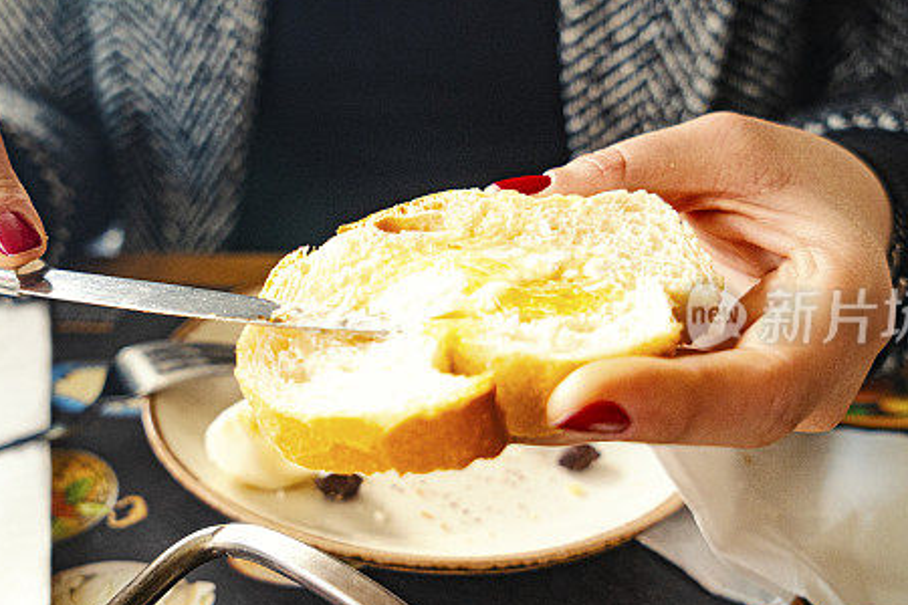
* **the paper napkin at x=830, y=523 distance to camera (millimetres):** 374
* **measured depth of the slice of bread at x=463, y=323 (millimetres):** 318
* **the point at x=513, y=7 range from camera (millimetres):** 524
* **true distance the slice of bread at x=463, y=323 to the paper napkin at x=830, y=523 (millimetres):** 146
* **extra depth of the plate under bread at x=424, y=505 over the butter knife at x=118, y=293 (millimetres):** 99
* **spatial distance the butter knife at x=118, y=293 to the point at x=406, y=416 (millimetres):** 78
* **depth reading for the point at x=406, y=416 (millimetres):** 303
